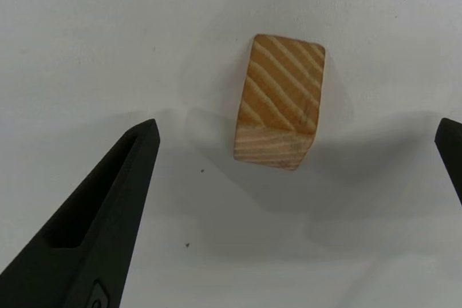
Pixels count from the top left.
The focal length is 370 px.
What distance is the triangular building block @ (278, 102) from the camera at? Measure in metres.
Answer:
0.119 metres
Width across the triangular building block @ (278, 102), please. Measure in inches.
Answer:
1.0 inches
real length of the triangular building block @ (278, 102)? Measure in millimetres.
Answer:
47 millimetres
